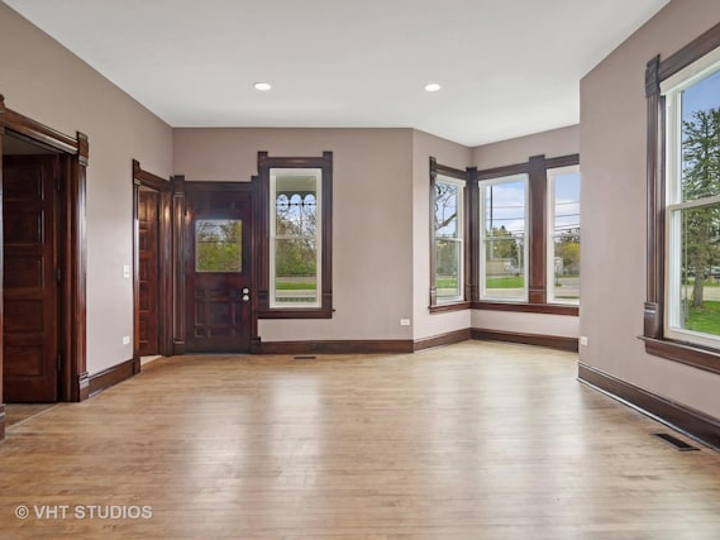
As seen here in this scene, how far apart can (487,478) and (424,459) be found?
426 mm

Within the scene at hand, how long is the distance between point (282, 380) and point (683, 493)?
3.66 meters

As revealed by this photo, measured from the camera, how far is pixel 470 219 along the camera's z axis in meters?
7.55

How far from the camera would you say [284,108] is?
5.70 m

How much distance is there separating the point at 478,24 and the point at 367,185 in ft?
9.90

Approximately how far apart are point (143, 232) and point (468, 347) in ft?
16.2

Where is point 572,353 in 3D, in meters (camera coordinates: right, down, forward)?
(2.98, 1.17, 6.30)

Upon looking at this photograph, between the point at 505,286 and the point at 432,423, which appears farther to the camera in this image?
the point at 505,286

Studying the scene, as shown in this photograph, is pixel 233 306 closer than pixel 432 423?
No

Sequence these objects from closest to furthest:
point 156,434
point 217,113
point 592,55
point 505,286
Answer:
point 156,434
point 592,55
point 217,113
point 505,286

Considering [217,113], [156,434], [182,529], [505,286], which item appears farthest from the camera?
[505,286]

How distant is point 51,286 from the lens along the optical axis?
428cm

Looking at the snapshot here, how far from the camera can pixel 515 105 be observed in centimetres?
559

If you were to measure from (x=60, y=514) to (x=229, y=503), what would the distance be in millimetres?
822

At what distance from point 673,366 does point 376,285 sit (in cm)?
380

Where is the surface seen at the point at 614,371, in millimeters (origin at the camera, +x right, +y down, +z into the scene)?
(2376, 945, 4178)

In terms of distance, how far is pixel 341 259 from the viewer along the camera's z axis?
21.2 feet

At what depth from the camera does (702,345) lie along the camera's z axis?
3.18 metres

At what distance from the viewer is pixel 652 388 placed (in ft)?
12.0

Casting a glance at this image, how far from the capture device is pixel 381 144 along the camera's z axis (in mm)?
6500

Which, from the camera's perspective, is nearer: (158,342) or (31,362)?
(31,362)

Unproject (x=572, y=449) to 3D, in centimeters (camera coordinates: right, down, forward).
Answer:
(142, 120, 300)

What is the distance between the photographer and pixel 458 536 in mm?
2059
